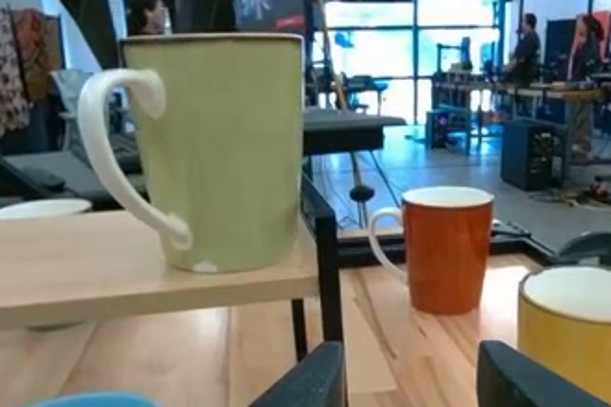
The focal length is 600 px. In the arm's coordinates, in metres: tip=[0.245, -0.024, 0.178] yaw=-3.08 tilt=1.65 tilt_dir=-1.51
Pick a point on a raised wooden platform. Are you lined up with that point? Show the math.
Raised wooden platform: at (15, 276)
Spot straight below the gripper: below the picture
Gap right in the picture ≈ -0.200 m
Gap up in the picture ≈ 0.212 m
Picture right, in the arm's axes = (cos(yaw), sin(yaw)) = (cos(-3.08), sin(-3.08)) = (-0.998, -0.062)
Picture up, in the arm's axes = (-sin(yaw), cos(yaw)) = (0.062, -0.998)
Move = gap right * picture right + gap up * picture up = -0.200 * (-0.998, -0.062) + 0.212 * (0.062, -0.998) = (0.213, -0.199) m
Goal = tip + move = (0.245, -0.024) + (0.213, -0.199) = (0.458, -0.223) m
Length of the move = sqrt(0.213^2 + (-0.199)^2) = 0.291 m
Lined up (within 0.02 m)? 0.291 >= 0.02, so no
